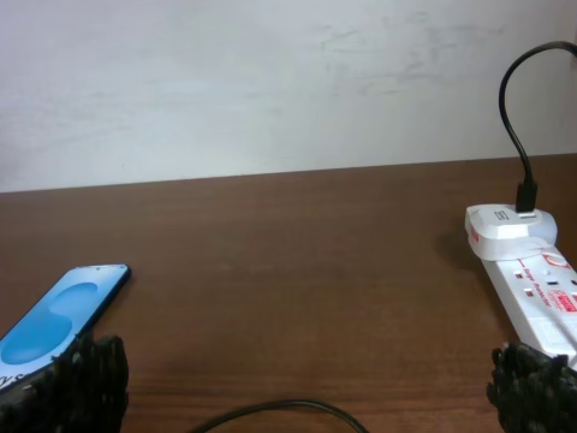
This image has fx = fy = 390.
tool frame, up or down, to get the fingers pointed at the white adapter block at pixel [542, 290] For pointing at the white adapter block at pixel [542, 290], the required vertical shift in the gripper's frame is down.
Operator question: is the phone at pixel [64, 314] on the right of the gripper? no
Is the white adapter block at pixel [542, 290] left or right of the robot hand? Looks like right.
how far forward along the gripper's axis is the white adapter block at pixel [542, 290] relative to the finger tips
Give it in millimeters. The white adapter block at pixel [542, 290] is 187 millimeters ahead.
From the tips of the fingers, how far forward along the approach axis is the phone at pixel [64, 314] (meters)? 0.220 meters along the approach axis.
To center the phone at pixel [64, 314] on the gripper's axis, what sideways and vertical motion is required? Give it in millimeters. Aligning the claw with the phone at pixel [64, 314] in gripper coordinates takes 239 millimeters to the left and 166 millimeters down.
